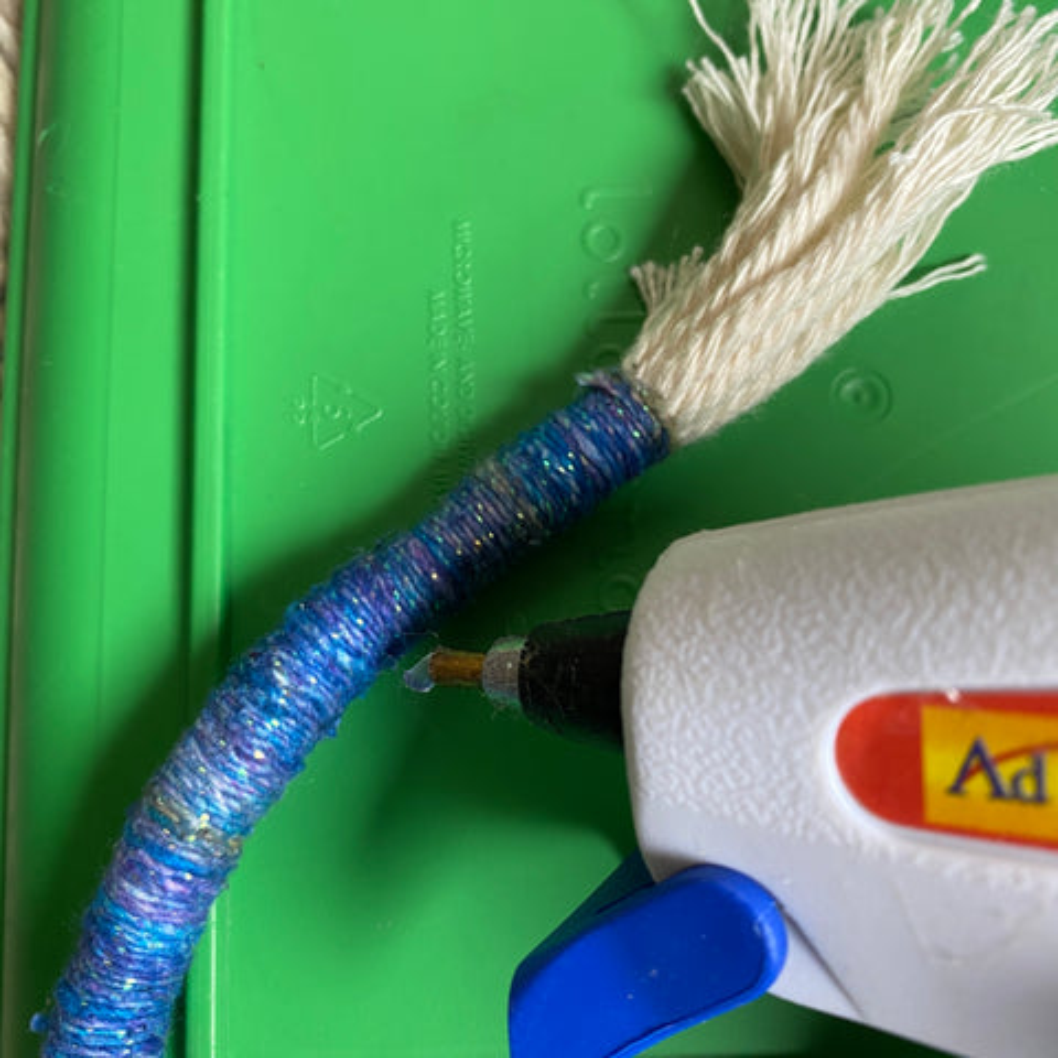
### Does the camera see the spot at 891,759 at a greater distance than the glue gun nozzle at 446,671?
No

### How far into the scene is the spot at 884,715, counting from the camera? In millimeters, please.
129 mm

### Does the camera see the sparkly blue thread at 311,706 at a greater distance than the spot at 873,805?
Yes

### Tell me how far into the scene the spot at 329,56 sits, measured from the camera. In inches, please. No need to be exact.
7 in

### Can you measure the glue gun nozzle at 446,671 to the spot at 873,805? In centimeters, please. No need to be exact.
5 cm

